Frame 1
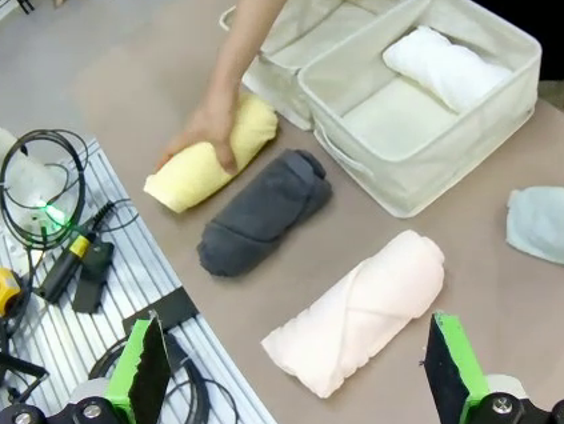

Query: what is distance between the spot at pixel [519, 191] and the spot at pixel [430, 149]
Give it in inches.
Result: 5.9 inches.
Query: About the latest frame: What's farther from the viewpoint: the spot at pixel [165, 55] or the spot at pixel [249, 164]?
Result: The spot at pixel [165, 55].
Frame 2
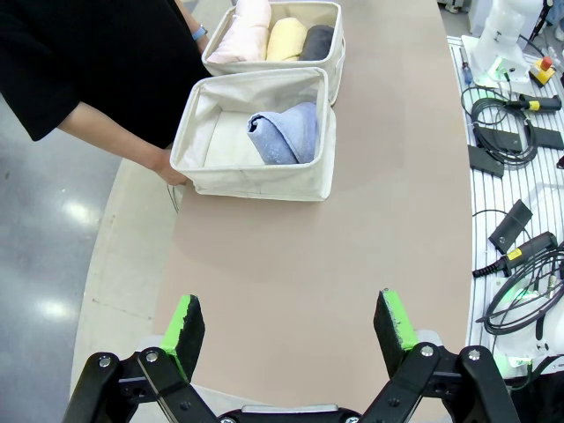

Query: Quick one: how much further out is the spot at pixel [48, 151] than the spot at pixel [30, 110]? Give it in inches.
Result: 64.9 inches.
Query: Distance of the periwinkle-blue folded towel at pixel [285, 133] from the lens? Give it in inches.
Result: 19.7 inches.
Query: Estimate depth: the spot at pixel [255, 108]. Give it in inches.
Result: 26.3 inches.
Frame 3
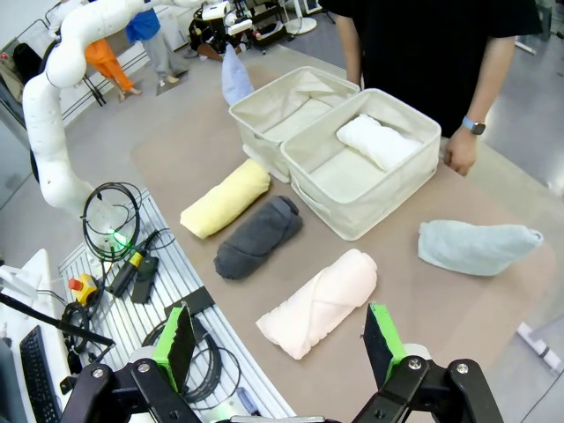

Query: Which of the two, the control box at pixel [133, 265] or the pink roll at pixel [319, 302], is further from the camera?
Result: The control box.
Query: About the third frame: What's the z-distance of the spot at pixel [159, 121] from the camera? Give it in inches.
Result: 108.9 inches.
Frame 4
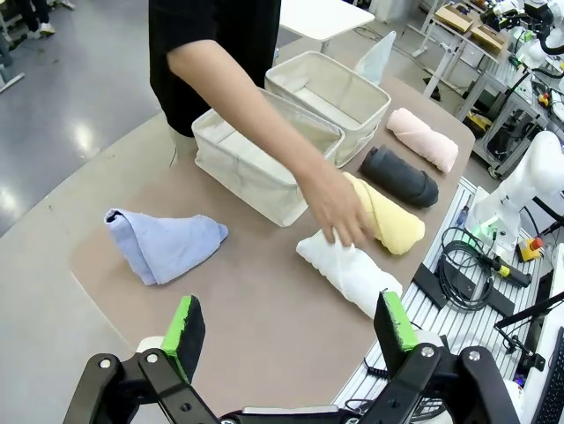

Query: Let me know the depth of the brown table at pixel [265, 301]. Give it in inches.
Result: 23.7 inches.
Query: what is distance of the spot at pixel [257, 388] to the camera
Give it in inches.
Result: 20.3 inches.
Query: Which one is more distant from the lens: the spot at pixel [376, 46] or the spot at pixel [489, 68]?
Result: The spot at pixel [489, 68].
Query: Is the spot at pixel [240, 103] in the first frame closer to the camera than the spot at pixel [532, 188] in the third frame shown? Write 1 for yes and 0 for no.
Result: 1
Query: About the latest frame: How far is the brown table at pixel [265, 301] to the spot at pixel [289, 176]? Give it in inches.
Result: 11.9 inches.
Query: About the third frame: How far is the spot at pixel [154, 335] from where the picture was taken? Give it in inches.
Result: 30.5 inches.
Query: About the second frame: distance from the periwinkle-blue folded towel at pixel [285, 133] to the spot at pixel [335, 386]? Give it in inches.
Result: 17.2 inches.
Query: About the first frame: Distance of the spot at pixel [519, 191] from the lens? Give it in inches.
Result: 22.7 inches.
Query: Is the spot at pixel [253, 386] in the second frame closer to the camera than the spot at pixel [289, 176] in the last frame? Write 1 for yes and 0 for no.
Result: 1
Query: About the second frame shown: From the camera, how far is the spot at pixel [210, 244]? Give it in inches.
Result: 24.4 inches.
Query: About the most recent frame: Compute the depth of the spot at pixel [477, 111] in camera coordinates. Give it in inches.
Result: 94.5 inches.
